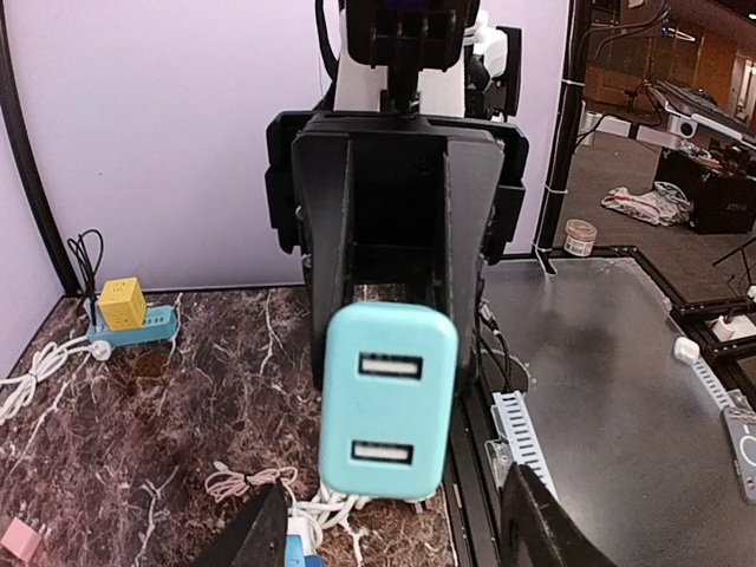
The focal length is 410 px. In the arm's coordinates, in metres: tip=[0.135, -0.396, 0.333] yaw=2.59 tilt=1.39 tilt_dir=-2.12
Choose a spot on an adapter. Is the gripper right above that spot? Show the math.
Adapter: at (390, 372)
Going straight down, the gripper lands at: (378, 500)
Offset right in the image ≈ 0.002 m
Offset up in the image ≈ 0.008 m
Image right, in the arm's axes = (cos(yaw), sin(yaw)) = (cos(2.59), sin(2.59)) = (-0.852, 0.524)
Image up, in the arm's axes = (-sin(yaw), cos(yaw)) = (-0.524, -0.852)
Move = offset right × image right + offset up × image up = 0.002 × (-0.852, 0.524) + 0.008 × (-0.524, -0.852) = (-0.006, -0.006) m
New position = tip + move = (0.135, -0.396) + (-0.006, -0.006) = (0.129, -0.402) m
Length of the move = √((-0.006)² + (-0.006)²) = 0.008 m
Lined up (within 0.02 m)? 0.008 < 0.02, so yes
